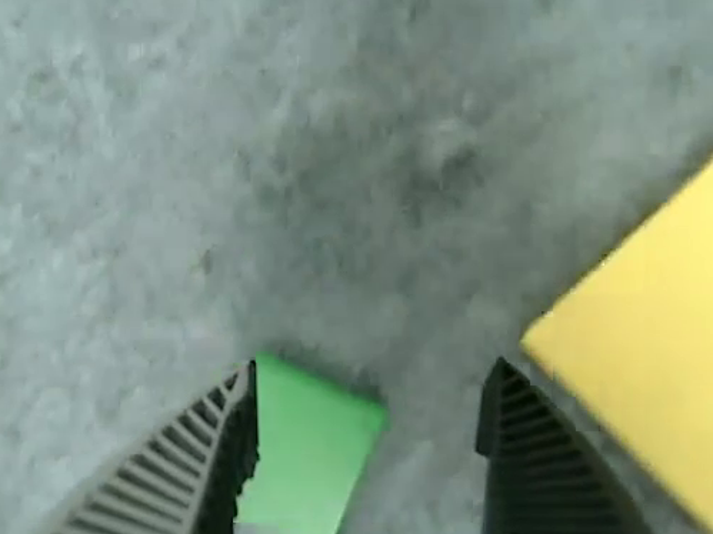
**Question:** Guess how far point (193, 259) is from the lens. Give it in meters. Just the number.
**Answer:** 0.166

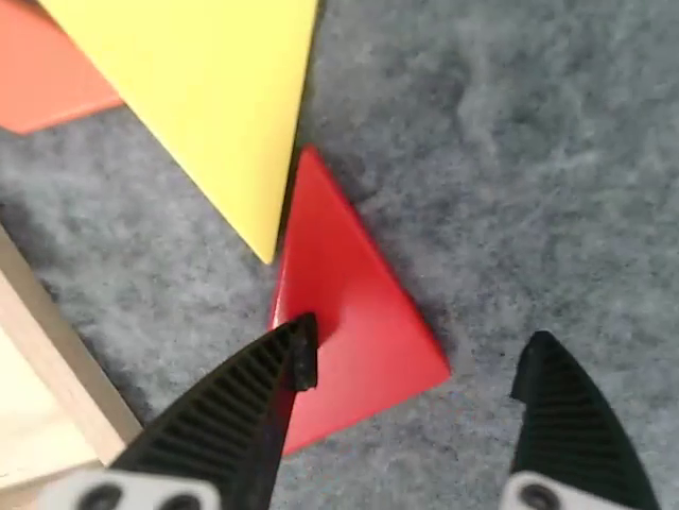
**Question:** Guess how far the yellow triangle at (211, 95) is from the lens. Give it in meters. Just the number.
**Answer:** 0.099

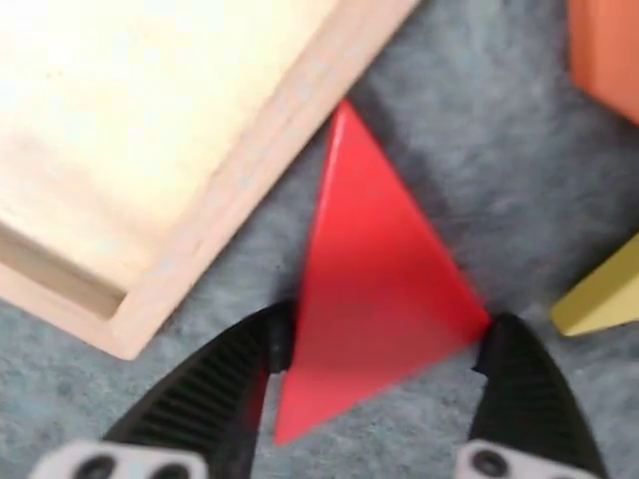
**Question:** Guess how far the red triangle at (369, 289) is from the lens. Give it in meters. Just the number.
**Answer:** 0.109

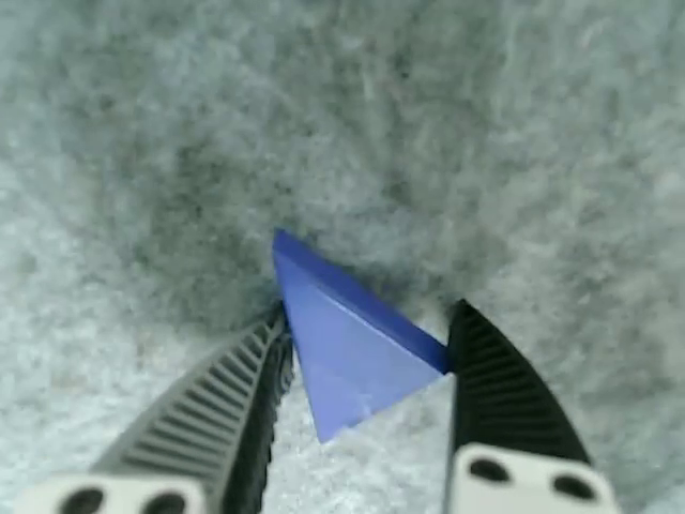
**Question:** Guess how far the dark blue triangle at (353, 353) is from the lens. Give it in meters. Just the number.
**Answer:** 0.107

